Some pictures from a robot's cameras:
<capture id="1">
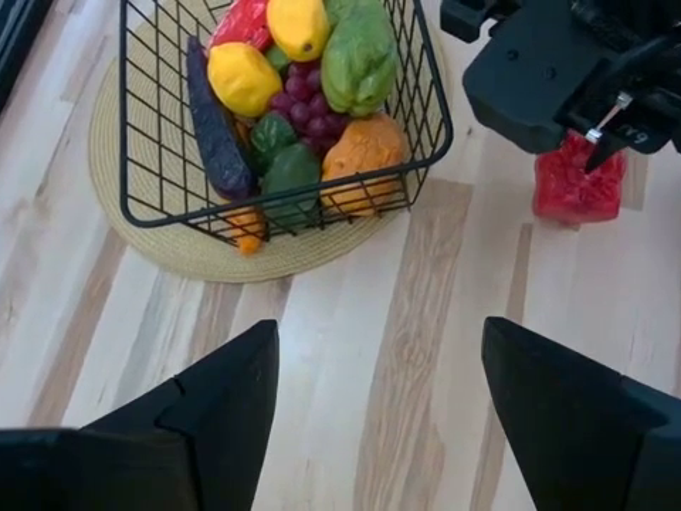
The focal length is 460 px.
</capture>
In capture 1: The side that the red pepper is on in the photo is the right.
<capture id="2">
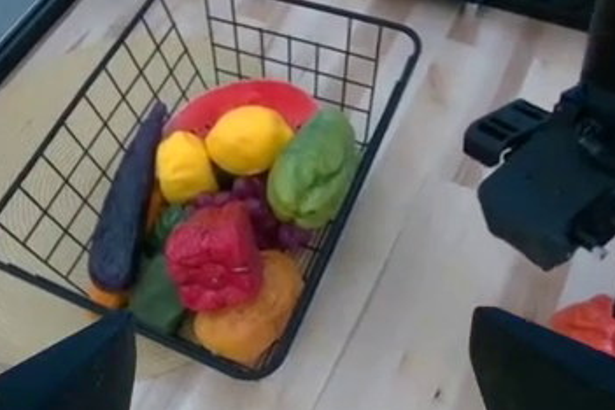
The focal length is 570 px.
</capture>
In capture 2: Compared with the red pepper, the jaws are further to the right in the image.
